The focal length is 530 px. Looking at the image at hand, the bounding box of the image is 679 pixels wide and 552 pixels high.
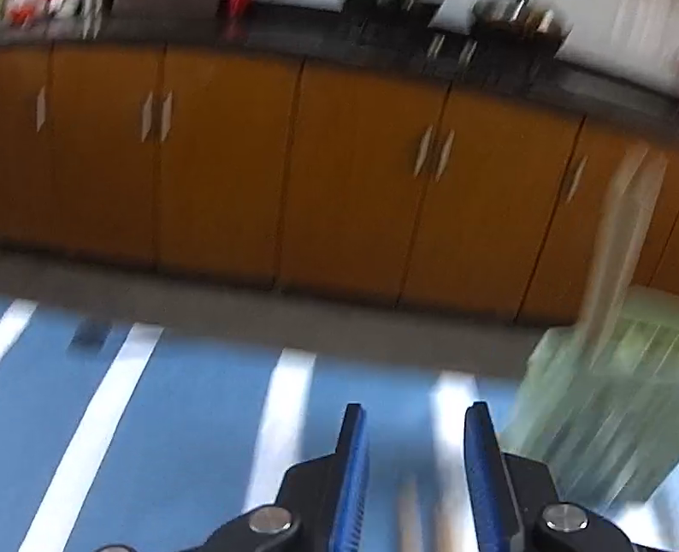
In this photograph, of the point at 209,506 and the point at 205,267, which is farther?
the point at 205,267

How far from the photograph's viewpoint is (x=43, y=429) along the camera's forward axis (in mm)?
320

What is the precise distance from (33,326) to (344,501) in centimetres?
42.3

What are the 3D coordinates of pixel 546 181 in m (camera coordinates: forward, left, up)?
(1.338, -0.558, 0.261)

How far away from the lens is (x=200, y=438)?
342 mm

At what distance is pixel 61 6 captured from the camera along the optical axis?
5.174 ft

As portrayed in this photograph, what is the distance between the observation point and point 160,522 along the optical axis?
280 millimetres

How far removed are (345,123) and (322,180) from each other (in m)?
0.166

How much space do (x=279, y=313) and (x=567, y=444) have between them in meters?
1.293

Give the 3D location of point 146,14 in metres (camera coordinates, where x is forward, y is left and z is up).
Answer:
(1.613, 0.711, 0.916)

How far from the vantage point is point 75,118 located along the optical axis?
1331mm

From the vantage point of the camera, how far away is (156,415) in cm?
35.3

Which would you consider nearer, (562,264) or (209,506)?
(209,506)

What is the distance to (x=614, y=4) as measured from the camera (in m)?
1.530

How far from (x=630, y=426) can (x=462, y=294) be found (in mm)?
1289

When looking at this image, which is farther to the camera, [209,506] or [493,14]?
[493,14]

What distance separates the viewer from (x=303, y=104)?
128.8 cm

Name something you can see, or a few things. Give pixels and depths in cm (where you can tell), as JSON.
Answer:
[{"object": "blue striped tablecloth", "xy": [78, 462], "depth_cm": 30.4}, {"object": "dark counter", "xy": [334, 34]}, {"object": "pale green slotted utensil holder", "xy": [625, 411], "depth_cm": 26.4}]
